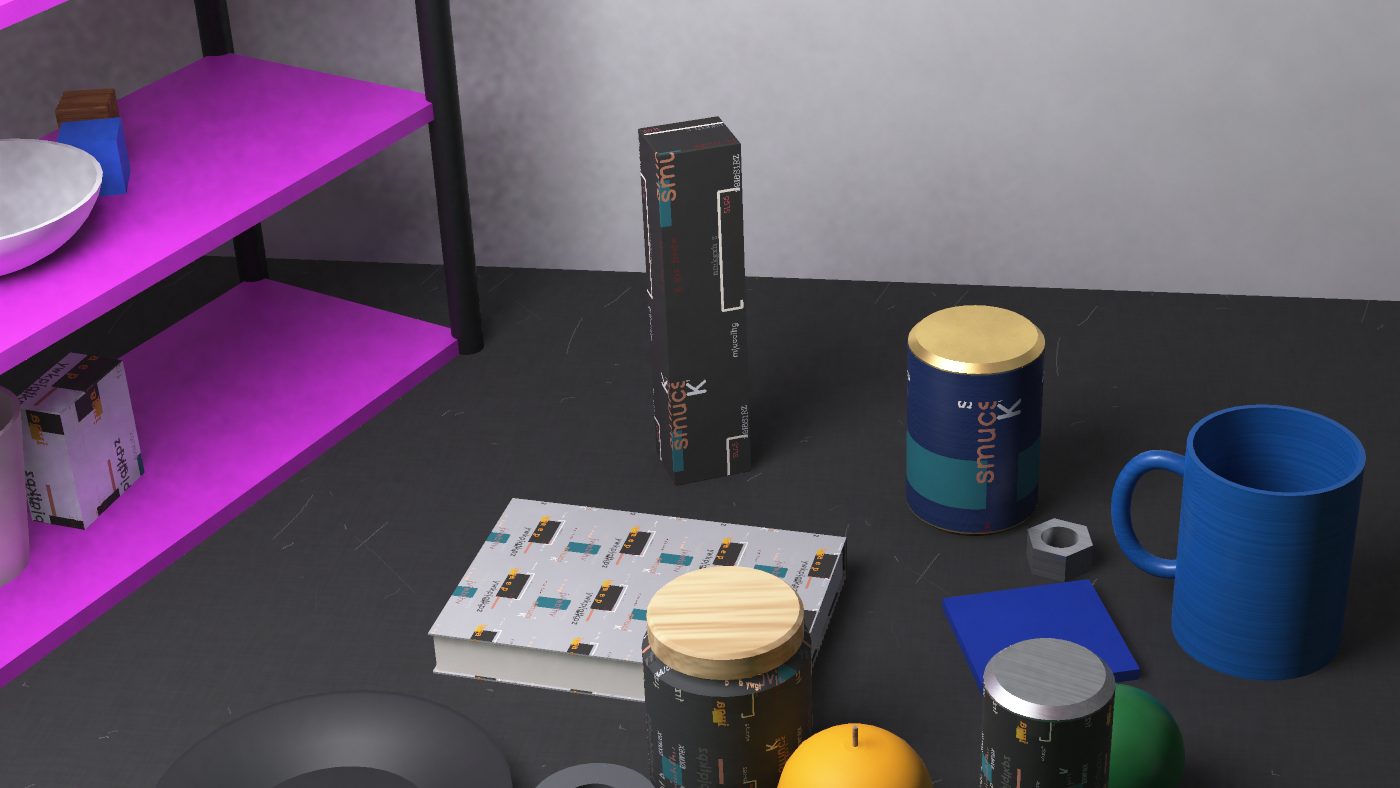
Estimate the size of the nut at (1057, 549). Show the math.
Physical size ~ 3.4 cm
Endpoints: (1027, 548), (1091, 551)
Size in pixels = sqrt((1091 - 1027)**2 + (551 - 548)**2) = 64 px
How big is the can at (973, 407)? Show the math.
Physical size ~ 12.7 cm
Endpoints: (969, 535), (978, 305)
Size in pixels = sqrt((978 - 969)**2 + (535 - 305)**2) = 230 px
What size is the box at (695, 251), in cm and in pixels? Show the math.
Physical size ~ 21.3 cm
Endpoints: (688, 121), (708, 478)
Size in pixels = sqrt((708 - 688)**2 + (478 - 121)**2) = 358 px
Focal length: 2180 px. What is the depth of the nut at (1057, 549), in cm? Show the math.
Depth = focal length * physical size / size in pixels = 2180 * 3.4 / 64 = 115.8 cm
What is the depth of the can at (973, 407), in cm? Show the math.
Depth = focal length * physical size / size in pixels = 2180 * 12.7 / 230 = 120.4 cm
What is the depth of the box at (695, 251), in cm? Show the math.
Depth = focal length * physical size / size in pixels = 2180 * 21.3 / 358 = 129.7 cm
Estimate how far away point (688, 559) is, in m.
1.15
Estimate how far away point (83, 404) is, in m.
1.21
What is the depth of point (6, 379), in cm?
140.5
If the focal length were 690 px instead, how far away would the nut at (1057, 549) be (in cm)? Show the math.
Depth = focal length * physical size / size in pixels = 690 * 3.4 / 64 = 36.7 cm
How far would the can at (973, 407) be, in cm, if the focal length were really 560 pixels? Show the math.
Depth = focal length * physical size / size in pixels = 560 * 12.7 / 230 = 30.9 cm
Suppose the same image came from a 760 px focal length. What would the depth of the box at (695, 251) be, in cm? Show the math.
Depth = focal length * physical size / size in pixels = 760 * 21.3 / 358 = 45.2 cm
